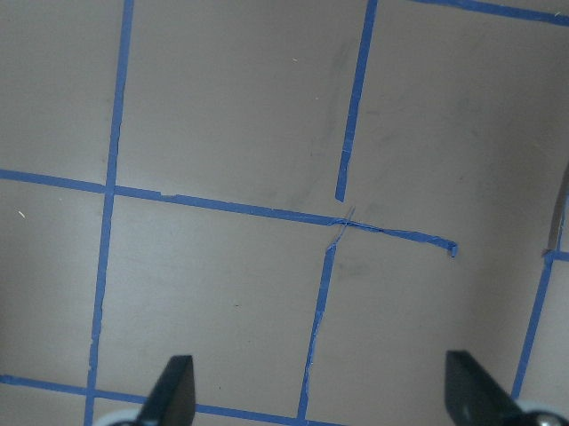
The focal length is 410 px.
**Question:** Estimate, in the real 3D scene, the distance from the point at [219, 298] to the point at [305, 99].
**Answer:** approximately 23.4 centimeters

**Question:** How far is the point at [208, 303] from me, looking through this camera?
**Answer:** approximately 45.8 centimeters

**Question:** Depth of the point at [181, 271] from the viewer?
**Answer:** approximately 45.3 centimeters

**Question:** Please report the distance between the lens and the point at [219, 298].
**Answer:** approximately 45.7 centimeters

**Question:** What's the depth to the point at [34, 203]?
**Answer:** approximately 44.5 centimeters

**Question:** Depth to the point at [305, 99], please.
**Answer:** approximately 42.6 centimeters

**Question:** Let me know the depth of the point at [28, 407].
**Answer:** approximately 47.9 centimeters

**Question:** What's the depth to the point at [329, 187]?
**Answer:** approximately 43.8 centimeters

